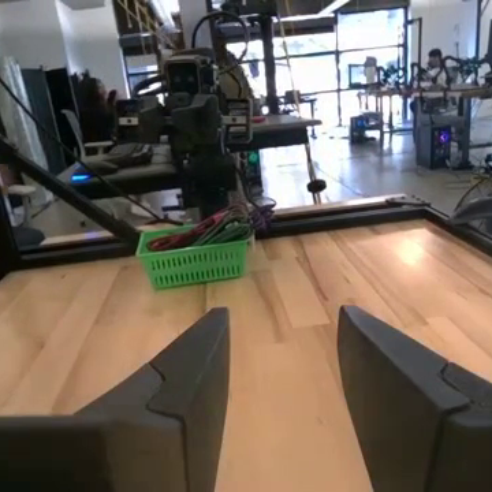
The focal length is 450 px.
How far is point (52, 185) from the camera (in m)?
0.709
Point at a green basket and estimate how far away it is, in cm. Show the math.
Position in the image: (204, 264)
Endpoints: (140, 262), (246, 247)
Apparent span = sqrt((246 - 140)^2 + (262 - 247)^2) = 107 px
Real span ≈ 13.6 cm
Distance from the camera = focal length * real span / apparent span = 450 * 13.6 / 107 = 57.2 cm
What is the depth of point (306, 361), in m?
0.420
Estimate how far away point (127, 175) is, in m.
1.202
